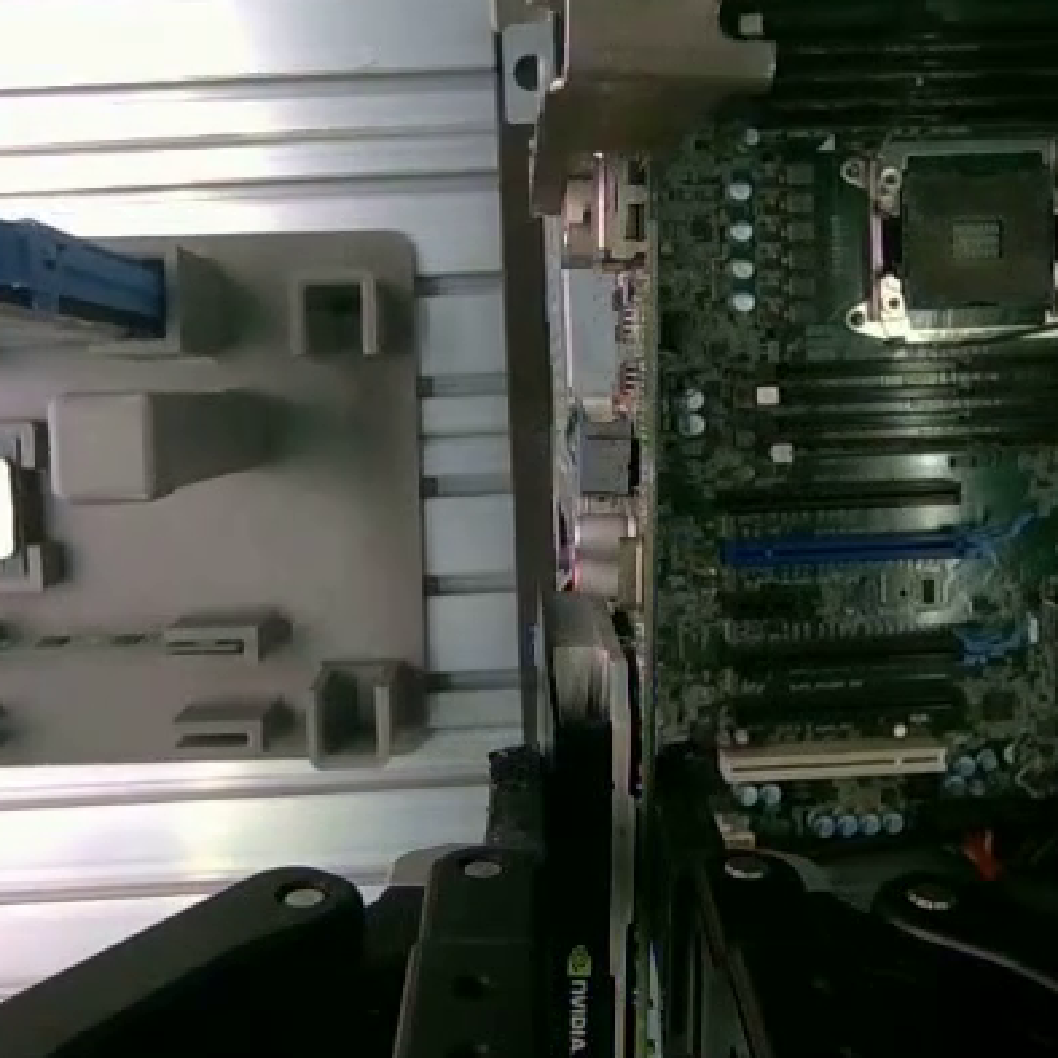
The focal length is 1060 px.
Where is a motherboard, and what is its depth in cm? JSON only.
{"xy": [989, 430], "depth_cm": 40.6}
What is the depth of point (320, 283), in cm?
37.5
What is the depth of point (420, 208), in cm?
41.7
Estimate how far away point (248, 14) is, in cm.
41.1
